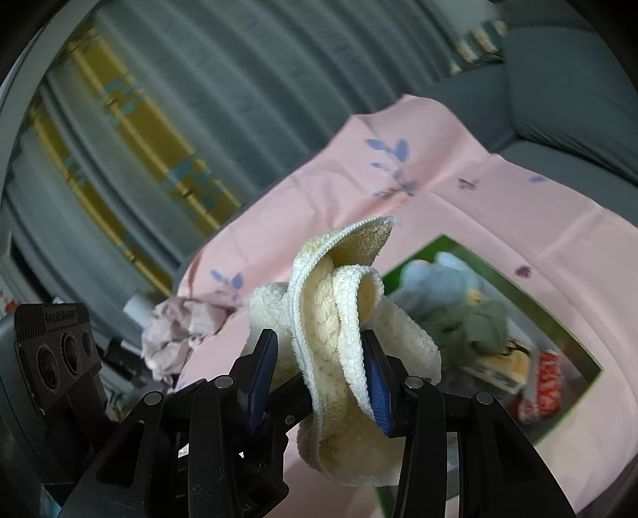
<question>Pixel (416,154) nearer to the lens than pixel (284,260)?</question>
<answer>yes</answer>
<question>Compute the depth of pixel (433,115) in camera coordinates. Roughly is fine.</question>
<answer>approximately 48 cm</answer>
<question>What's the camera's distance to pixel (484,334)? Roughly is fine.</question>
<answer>approximately 16 cm</answer>
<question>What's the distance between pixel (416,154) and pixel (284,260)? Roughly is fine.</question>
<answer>approximately 44 cm</answer>
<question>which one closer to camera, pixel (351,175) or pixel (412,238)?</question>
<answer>pixel (412,238)</answer>
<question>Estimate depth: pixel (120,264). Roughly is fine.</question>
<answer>approximately 109 cm</answer>
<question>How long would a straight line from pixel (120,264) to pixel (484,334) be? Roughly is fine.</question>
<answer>approximately 158 cm</answer>
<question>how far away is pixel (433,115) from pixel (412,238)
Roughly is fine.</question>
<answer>approximately 36 cm</answer>
